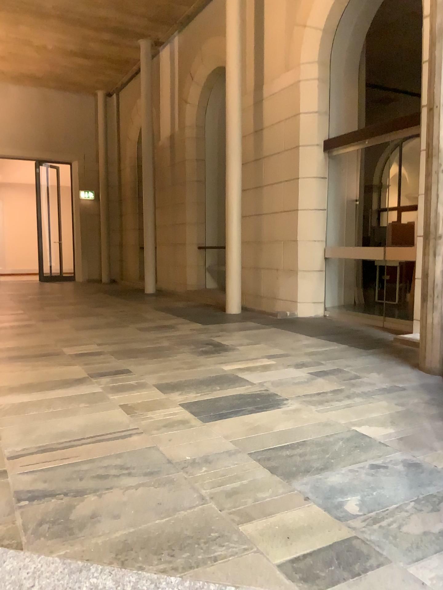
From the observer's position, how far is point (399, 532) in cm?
150

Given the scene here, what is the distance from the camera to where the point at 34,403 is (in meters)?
2.73

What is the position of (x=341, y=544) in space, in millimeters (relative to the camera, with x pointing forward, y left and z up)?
(1440, -353, -747)

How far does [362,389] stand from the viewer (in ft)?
9.78

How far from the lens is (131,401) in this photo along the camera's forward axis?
9.15 ft

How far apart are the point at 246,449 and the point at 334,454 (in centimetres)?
37

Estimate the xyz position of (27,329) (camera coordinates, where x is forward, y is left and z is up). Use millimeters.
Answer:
(4902, 1919, -409)

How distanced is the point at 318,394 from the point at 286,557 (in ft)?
5.21

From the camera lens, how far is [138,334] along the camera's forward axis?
4766 mm

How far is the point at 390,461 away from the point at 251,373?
4.87ft

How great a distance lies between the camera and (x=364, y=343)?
430 centimetres

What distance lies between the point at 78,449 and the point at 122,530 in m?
0.67

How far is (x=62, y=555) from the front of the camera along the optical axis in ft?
4.61

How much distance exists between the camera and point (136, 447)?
215 centimetres

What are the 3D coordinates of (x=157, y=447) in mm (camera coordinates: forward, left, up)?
(2158, 279, -695)

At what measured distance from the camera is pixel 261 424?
2.44 meters

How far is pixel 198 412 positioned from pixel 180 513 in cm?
100
